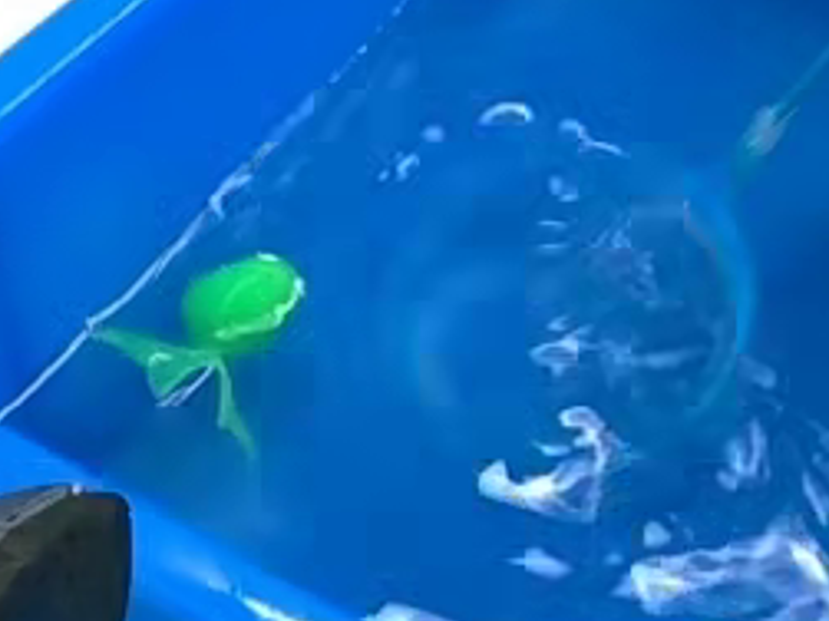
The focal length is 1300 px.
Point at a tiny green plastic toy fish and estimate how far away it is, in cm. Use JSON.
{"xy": [236, 308], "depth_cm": 22.4}
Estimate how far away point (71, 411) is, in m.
0.21
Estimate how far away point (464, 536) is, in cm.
21.2
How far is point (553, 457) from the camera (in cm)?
22.2
